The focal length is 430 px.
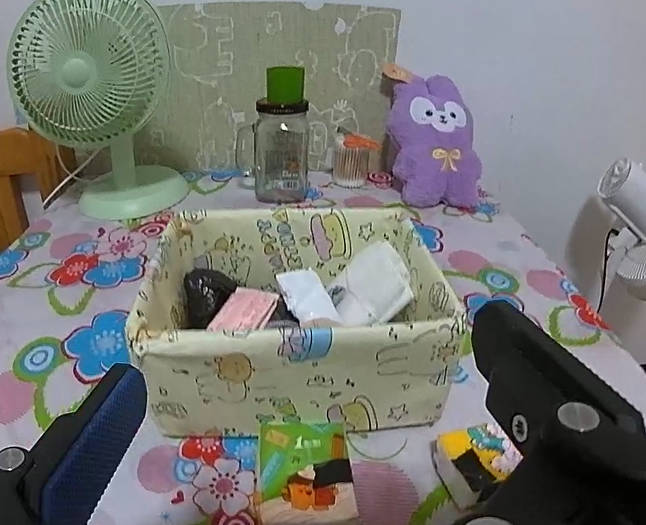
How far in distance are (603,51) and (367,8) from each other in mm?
477

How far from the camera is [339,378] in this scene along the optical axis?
0.246m

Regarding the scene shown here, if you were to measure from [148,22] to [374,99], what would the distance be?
1.279 feet

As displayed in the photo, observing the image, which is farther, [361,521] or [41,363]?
[41,363]

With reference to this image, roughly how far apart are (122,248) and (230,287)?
222 mm

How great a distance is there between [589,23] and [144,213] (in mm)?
839

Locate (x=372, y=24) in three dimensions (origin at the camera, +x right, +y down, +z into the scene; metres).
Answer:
(0.078, -0.376, 0.610)

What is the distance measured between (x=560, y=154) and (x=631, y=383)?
22.54 inches

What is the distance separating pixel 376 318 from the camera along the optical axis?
0.309m

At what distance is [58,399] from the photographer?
0.929ft

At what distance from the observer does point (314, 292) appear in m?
0.322

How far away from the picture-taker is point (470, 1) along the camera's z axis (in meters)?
0.594

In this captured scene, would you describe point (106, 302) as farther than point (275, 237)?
Yes

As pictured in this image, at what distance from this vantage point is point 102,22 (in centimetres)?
38.1

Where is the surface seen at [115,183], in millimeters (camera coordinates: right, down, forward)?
(-308, -114, 584)

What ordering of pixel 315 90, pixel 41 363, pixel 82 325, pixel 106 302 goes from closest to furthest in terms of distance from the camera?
pixel 41 363, pixel 82 325, pixel 106 302, pixel 315 90

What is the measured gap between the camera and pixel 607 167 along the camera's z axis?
2.514 feet

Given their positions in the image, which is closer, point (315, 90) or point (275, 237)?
point (275, 237)

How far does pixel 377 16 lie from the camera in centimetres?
60.5

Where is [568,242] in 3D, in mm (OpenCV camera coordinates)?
(545, -40, 852)

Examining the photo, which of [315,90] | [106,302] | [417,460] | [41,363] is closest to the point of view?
[417,460]

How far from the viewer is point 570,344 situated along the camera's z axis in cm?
36.1

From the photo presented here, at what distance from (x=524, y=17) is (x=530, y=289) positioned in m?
0.497
